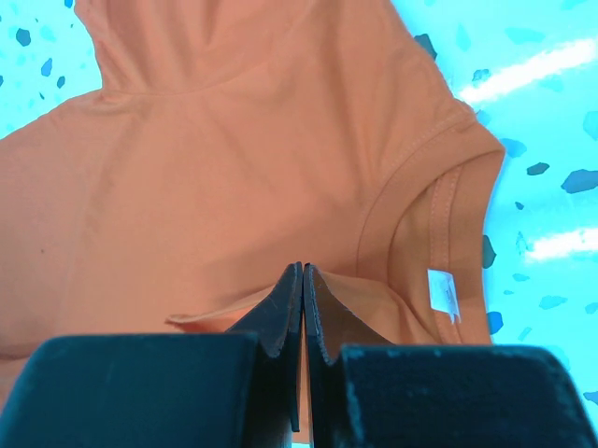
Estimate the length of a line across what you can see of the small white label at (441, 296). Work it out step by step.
Physical span ≈ 1.5 cm
Edge pixels: (429, 298), (455, 294)
Span in the image = √((455 − 429)² + (298 − 294)²) = 26 px
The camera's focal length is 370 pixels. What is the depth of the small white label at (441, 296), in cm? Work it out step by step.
Depth = focal length × physical span / span in the image = 370 × 1.5 / 26 = 21.3 cm
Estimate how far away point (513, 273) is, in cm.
21.1
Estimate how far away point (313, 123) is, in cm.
23.9
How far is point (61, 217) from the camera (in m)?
0.36
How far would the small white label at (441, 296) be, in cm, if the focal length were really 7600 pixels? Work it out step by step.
Depth = focal length × physical span / span in the image = 7600 × 1.5 / 26 = 438.5 cm
